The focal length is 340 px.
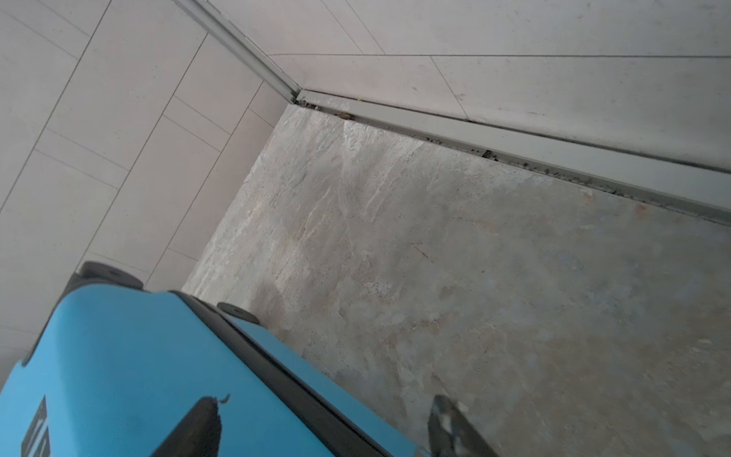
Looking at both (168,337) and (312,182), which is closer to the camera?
(168,337)

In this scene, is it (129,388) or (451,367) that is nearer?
(129,388)

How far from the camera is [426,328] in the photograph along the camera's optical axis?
29.7cm

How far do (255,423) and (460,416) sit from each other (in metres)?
0.129

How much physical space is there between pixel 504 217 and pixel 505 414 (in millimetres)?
133

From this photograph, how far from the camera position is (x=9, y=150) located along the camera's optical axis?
449mm

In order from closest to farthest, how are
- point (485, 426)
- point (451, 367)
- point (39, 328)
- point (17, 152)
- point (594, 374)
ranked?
point (594, 374), point (485, 426), point (451, 367), point (17, 152), point (39, 328)

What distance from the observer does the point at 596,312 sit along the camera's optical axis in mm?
236

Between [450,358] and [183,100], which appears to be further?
[183,100]

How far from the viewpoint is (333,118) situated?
500 millimetres

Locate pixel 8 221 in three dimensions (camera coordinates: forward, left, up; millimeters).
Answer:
(476, 587, 11)

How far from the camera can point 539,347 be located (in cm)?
24.6

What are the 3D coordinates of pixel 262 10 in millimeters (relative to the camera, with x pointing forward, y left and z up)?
(420, 136, 266)

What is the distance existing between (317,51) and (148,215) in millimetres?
436

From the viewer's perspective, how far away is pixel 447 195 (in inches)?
13.09

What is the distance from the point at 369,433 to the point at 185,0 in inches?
24.32

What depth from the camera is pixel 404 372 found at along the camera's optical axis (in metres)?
0.294

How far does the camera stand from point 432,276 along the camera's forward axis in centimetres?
31.1

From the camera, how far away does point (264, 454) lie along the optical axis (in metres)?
0.156

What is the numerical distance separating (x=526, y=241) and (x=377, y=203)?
15.5 centimetres

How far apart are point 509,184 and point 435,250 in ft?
0.258

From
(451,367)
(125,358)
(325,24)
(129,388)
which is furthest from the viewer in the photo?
(325,24)

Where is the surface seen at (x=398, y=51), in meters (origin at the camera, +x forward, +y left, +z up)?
(0.323, -0.028, 0.155)
